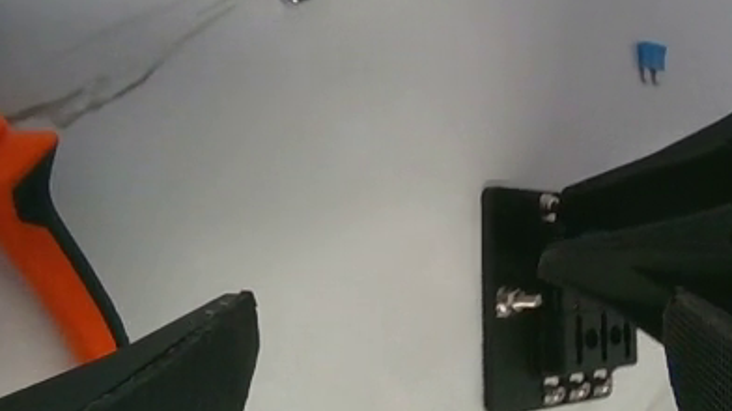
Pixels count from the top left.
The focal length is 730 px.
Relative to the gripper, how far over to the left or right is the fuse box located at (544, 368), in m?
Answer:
Right by 0.039 meters
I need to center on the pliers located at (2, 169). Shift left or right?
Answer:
Left
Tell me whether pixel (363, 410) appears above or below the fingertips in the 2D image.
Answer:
Below
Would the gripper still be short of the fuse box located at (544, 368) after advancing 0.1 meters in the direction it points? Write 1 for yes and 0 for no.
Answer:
0
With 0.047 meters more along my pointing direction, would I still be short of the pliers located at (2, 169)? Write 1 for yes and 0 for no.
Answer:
0
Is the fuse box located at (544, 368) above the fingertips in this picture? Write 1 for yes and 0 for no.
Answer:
0
